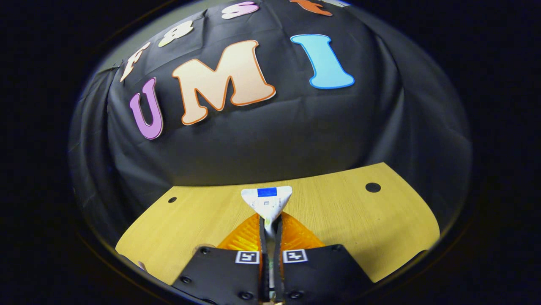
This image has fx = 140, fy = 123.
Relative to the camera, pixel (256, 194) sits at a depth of 5.2 in.
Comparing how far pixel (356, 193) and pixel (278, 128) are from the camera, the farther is pixel (278, 128).
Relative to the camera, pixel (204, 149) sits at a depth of 20.9 in.
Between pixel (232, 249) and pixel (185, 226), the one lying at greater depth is pixel (185, 226).
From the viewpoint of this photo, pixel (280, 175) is 21.3 in away.
